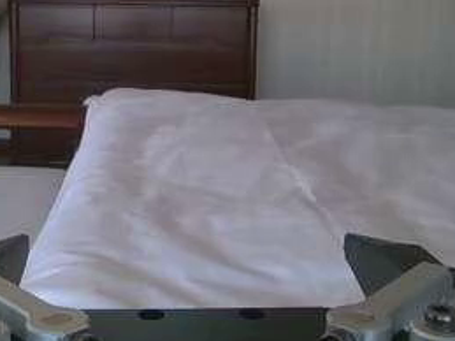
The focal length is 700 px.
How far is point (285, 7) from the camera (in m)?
3.681
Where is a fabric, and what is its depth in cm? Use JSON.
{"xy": [201, 199], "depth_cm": 84.9}
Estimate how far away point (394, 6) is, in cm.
367.0
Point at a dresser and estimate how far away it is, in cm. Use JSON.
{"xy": [79, 44], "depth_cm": 323.5}
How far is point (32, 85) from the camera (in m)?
3.263
